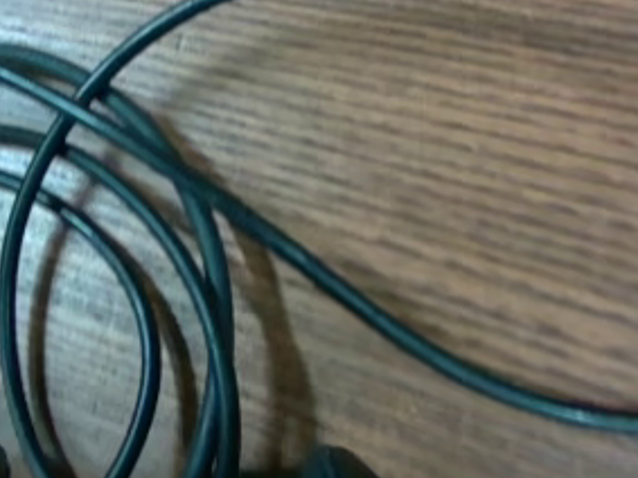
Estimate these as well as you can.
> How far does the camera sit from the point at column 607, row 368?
12.3 cm.
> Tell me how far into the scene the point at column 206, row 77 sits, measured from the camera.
13.8 cm.
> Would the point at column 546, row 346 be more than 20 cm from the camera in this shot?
No.
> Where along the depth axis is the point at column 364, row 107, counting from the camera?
13.4 cm.
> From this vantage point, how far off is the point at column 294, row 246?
12.9 cm.
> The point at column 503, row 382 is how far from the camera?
12.3 cm.
